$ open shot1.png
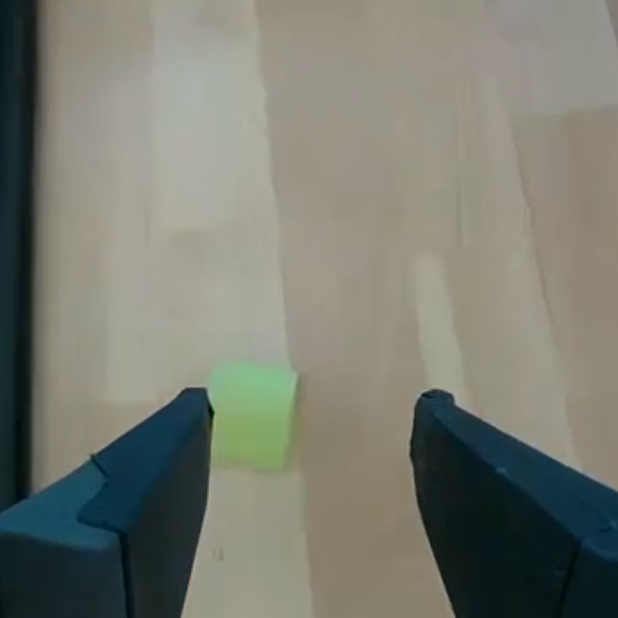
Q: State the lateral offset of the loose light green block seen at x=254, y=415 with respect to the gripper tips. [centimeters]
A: left 1.2
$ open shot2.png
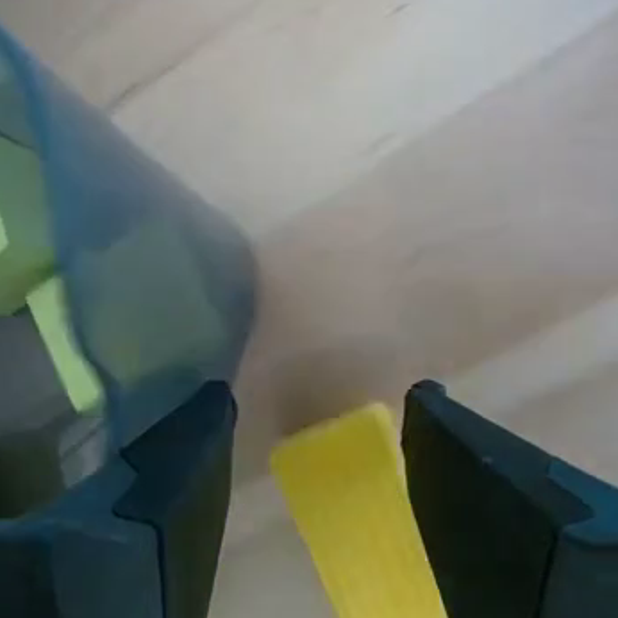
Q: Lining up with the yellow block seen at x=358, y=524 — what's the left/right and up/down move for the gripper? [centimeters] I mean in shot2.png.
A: right 0.8; down 1.7
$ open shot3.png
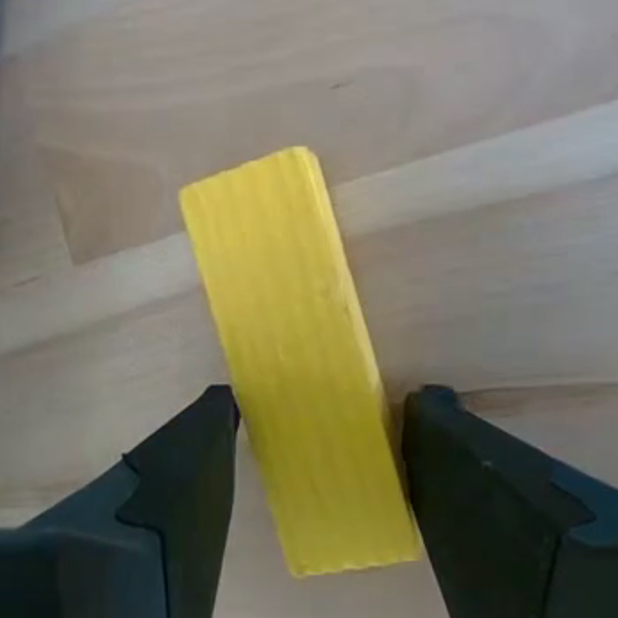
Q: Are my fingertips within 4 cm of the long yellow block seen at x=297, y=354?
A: yes
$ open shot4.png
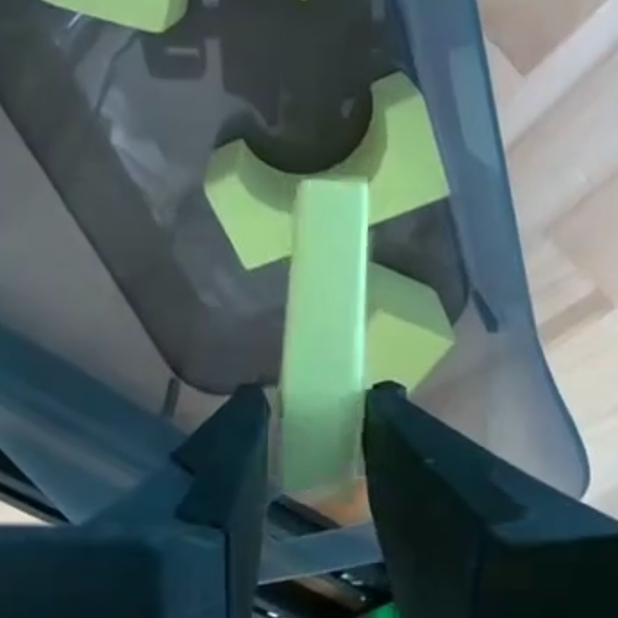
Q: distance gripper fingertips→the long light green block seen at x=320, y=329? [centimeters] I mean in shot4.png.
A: 1.9
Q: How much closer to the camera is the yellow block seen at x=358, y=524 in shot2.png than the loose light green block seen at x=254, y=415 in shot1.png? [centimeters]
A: 9.9
